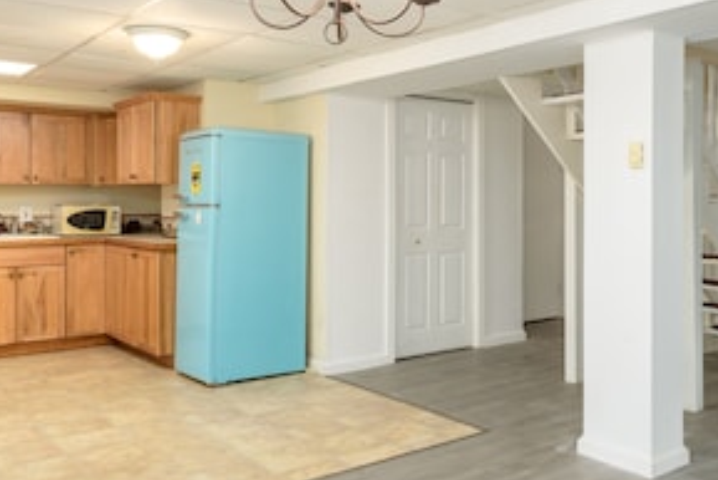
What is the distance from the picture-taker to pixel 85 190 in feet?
26.1

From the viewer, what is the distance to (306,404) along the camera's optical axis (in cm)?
506

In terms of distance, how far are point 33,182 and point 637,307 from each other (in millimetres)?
5898

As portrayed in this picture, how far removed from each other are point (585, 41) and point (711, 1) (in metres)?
0.83

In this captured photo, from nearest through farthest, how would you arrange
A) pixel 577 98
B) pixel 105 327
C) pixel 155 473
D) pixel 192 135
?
pixel 155 473 → pixel 577 98 → pixel 192 135 → pixel 105 327

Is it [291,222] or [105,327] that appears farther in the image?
[105,327]

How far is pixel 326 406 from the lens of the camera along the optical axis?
4977 millimetres

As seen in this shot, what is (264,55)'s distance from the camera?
5.33m

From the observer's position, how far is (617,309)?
11.8 ft

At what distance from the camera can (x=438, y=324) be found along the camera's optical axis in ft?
21.5

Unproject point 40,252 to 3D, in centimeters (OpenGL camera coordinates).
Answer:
(-261, -8, -701)

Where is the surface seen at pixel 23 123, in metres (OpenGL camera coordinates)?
(-2.90, 1.07, -7.33)

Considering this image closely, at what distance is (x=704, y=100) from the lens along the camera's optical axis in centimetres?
468

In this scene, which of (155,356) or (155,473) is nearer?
(155,473)

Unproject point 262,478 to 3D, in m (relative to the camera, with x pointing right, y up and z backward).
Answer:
(-0.42, -1.12, -3.77)

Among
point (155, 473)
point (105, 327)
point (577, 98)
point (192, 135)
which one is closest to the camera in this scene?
point (155, 473)

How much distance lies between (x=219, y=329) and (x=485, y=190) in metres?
2.65

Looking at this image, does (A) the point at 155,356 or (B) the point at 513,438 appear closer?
(B) the point at 513,438

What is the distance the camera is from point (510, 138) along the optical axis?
6.89 m

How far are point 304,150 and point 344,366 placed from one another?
170 cm

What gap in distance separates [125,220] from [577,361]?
4746mm

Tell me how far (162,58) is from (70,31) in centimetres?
61

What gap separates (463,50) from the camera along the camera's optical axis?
167 inches
